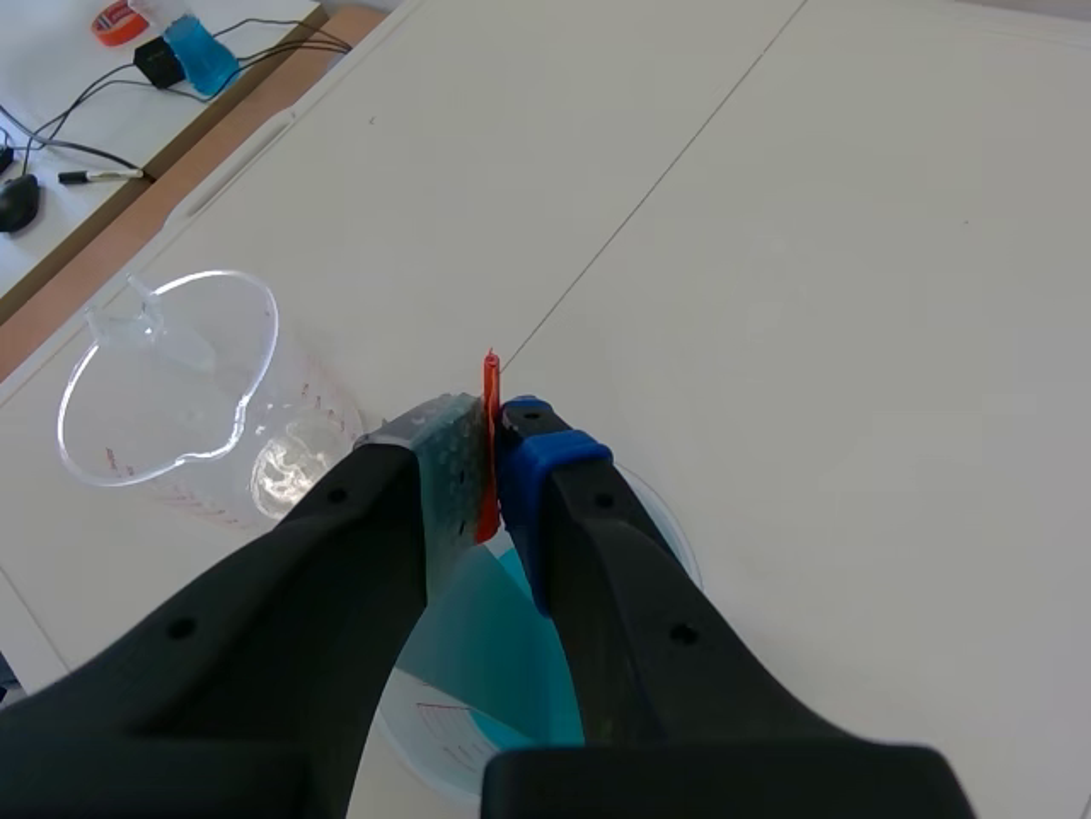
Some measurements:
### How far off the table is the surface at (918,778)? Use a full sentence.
The surface at (918,778) is 21.1cm above the table.

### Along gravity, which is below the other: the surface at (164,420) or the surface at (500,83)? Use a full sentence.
The one that's lower is the surface at (500,83).

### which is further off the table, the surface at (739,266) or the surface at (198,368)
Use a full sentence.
The one that's higher is the surface at (198,368).

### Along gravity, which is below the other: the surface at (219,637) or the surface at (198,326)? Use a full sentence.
The one that's lower is the surface at (198,326).

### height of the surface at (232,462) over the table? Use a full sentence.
Measured up from the table, the surface at (232,462) is at 7.2cm.

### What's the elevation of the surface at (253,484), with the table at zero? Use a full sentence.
Measured up from the table, the surface at (253,484) is at 5.2cm.

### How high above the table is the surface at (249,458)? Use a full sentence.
The surface at (249,458) is 6.7cm above the table.

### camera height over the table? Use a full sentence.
The camera is 26.6cm above the table.

